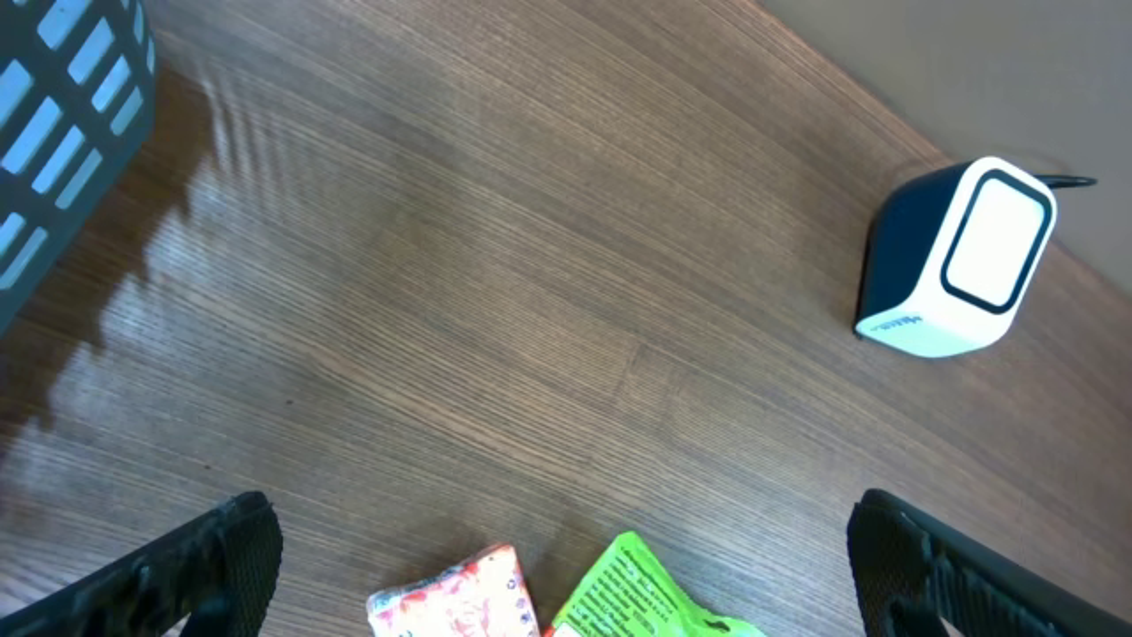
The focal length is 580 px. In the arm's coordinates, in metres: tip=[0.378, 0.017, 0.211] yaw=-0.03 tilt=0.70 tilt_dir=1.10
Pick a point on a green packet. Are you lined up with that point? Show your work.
Green packet: pixel (639, 593)
Spot straight below the gripper: (419, 448)
Error right in the image ≈ 0.118 m
Error up in the image ≈ -0.076 m
Image right, in the arm's axes = (cos(yaw), sin(yaw)) = (cos(-0.03), sin(-0.03)) = (1.000, -0.030)
Image up, in the arm's axes = (-sin(yaw), cos(yaw)) = (0.030, 1.000)
Move = error right · image right + error up · image up = 0.118 · (1.000, -0.030) + (-0.076) · (0.030, 1.000) = (0.116, -0.080) m
Target = tip + move = (0.378, 0.017) + (0.116, -0.080) = (0.494, -0.063) m
Length of the move = √(0.116² + (-0.080)²) = 0.141 m
Lined up (within 0.02 m)? 0.141 ≥ 0.02, so no
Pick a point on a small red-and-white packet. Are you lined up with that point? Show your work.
Small red-and-white packet: pixel (457, 600)
Spot straight below the gripper: (419, 448)
Error right in the image ≈ 0.017 m
Error up in the image ≈ -0.068 m
Image right, in the arm's axes = (cos(yaw), sin(yaw)) = (cos(-0.03), sin(-0.03)) = (1.000, -0.030)
Image up, in the arm's axes = (-sin(yaw), cos(yaw)) = (0.030, 1.000)
Move = error right · image right + error up · image up = 0.017 · (1.000, -0.030) + (-0.068) · (0.030, 1.000) = (0.015, -0.069) m
Target = tip + move = (0.378, 0.017) + (0.015, -0.069) = (0.393, -0.052) m
Length of the move = √(0.015² + (-0.069)²) = 0.071 m
Lined up (within 0.02 m)? 0.071 ≥ 0.02, so no
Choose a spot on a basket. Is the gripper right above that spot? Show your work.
Basket: pixel (64, 122)
Spot straight below the gripper: (419, 448)
Error right in the image ≈ -0.149 m
Error up in the image ≈ 0.128 m
Image right, in the arm's axes = (cos(yaw), sin(yaw)) = (cos(-0.03), sin(-0.03)) = (1.000, -0.030)
Image up, in the arm's axes = (-sin(yaw), cos(yaw)) = (0.030, 1.000)
Move = error right · image right + error up · image up = -0.149 · (1.000, -0.030) + 0.128 · (0.030, 1.000) = (-0.145, 0.132) m
Target = tip + move = (0.378, 0.017) + (-0.145, 0.132) = (0.233, 0.149) m
Length of the move = √((-0.145)² + 0.132²) = 0.196 m
Lined up (within 0.02 m)? 0.196 ≥ 0.02, so no
